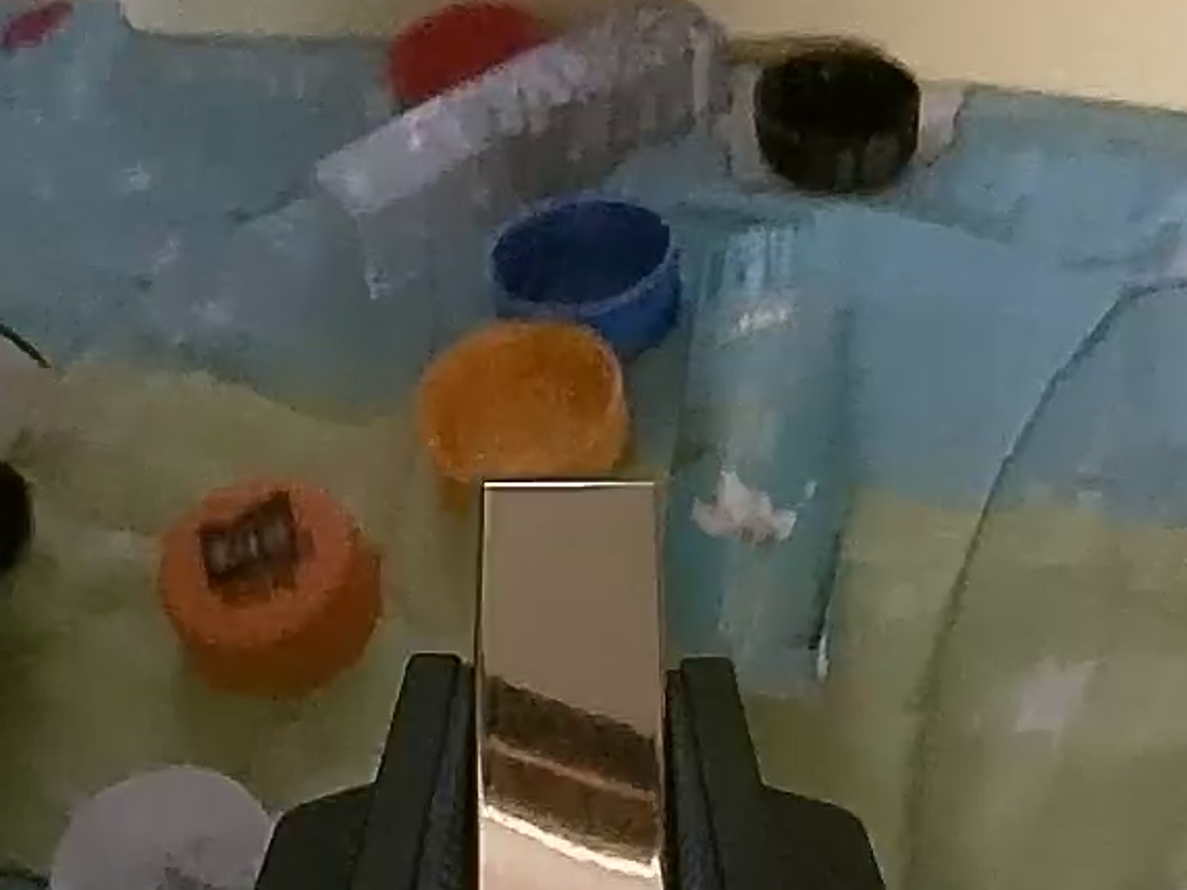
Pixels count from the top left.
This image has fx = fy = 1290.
Could you estimate how far the orange cap at [273, 585] is from the camera?
=> Around 16.7cm.
Grasp planning: width of the orange cap at [273, 585]?
=> Around 2.9cm.
